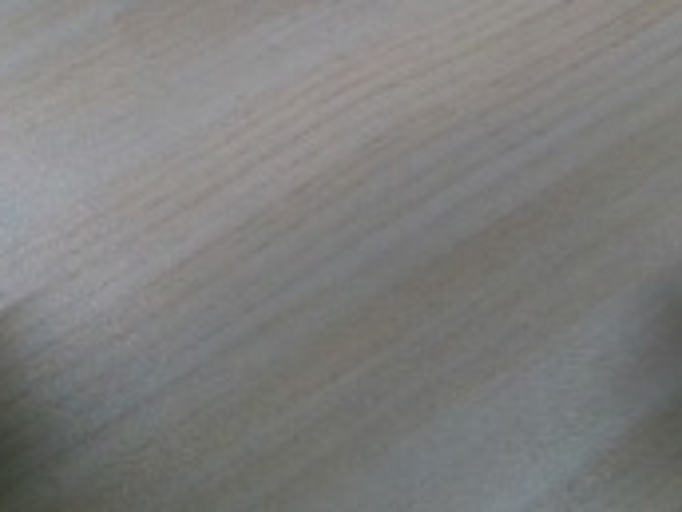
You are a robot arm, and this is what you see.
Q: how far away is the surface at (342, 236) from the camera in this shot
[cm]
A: 11 cm
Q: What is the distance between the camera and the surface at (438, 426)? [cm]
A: 10 cm
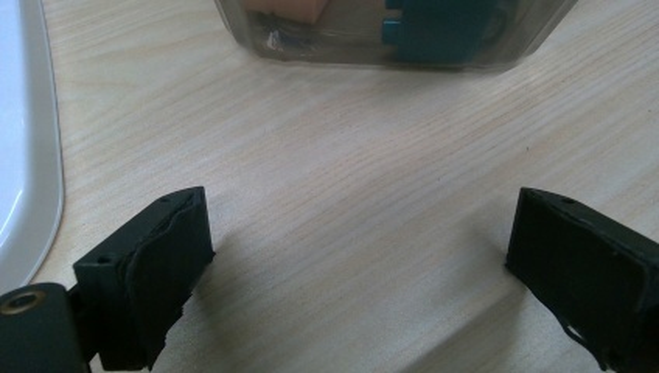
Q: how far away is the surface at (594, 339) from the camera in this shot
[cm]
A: 6 cm
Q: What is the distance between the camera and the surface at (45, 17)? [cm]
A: 15 cm
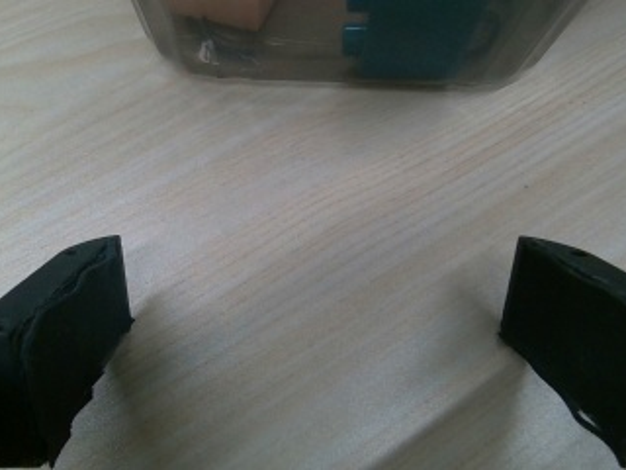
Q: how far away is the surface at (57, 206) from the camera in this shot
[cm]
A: 11 cm
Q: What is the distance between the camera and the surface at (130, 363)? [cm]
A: 10 cm
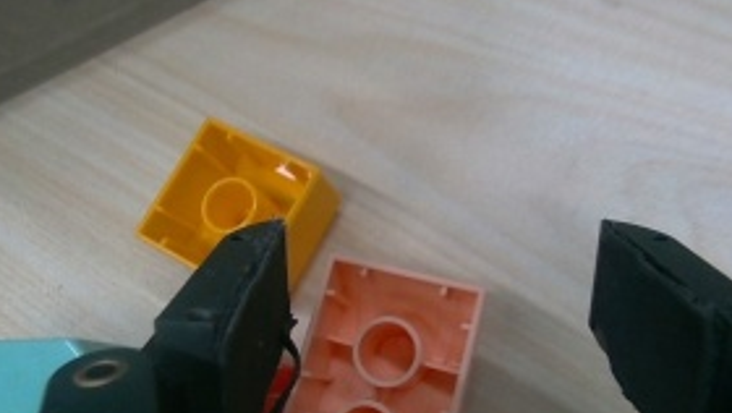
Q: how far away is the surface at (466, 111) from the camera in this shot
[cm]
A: 14 cm
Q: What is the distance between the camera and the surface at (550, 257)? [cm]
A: 13 cm
